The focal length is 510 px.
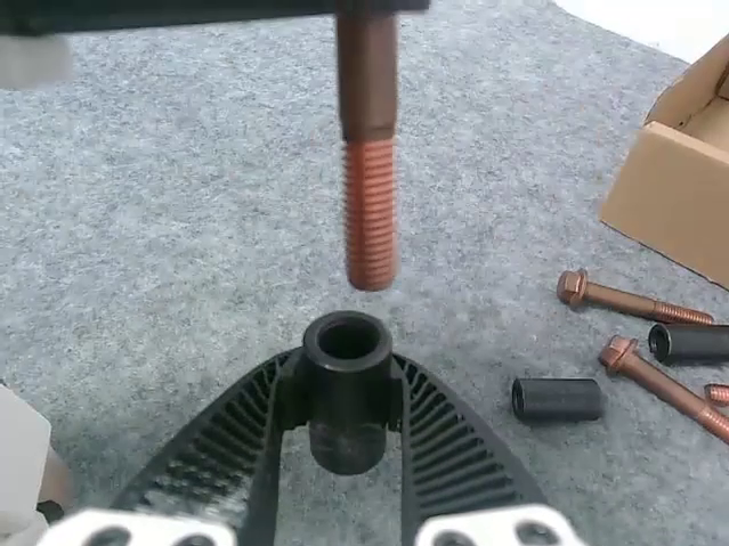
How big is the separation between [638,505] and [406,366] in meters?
0.15

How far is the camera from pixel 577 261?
0.28 metres

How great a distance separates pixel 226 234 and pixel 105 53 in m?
0.22

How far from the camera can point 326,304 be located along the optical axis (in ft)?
0.86

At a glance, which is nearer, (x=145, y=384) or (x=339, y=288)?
(x=145, y=384)

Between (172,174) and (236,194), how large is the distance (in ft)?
0.15

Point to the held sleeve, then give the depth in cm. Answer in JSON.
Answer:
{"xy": [346, 439], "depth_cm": 12.2}

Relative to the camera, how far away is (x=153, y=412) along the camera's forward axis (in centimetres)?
22.9

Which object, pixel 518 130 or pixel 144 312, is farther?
pixel 518 130

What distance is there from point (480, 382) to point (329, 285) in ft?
0.30

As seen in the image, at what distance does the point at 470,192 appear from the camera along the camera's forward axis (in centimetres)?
31.6

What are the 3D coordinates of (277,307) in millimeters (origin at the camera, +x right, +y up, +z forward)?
(-44, -17, 263)

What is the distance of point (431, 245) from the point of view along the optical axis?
28.8 cm

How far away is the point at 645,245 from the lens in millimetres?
290

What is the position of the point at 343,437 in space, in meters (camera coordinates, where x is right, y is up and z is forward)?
(-0.005, -0.039, 0.121)

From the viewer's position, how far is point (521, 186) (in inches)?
12.60

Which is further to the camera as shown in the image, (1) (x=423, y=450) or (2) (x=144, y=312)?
(2) (x=144, y=312)

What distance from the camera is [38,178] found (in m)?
0.32
